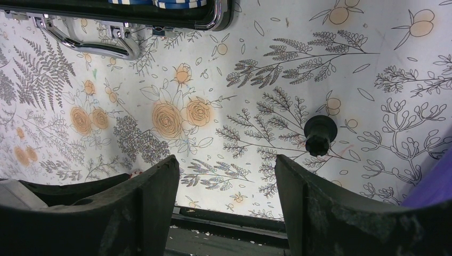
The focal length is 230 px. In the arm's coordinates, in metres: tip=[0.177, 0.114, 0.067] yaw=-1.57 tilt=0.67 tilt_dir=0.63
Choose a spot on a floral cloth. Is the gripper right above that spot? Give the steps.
Floral cloth: pixel (212, 101)
Spot straight below the gripper: (258, 128)
Offset right in the image: about -0.045 m
Offset up in the image: about 0.020 m
Image right, in the arm's axes = (cos(yaw), sin(yaw)) = (cos(-1.57), sin(-1.57)) = (0.001, -1.000)
Image up, in the arm's axes = (-sin(yaw), cos(yaw)) = (1.000, 0.001)
Move = offset right * image right + offset up * image up = -0.045 * (0.001, -1.000) + 0.020 * (1.000, 0.001) = (0.020, 0.045) m
Goal = tip + move = (0.177, 0.114) + (0.020, 0.045) = (0.197, 0.159) m
Distance to move = sqrt(0.020^2 + 0.045^2) = 0.049 m
Lined up (within 0.02 m)? 0.049 >= 0.02, so no
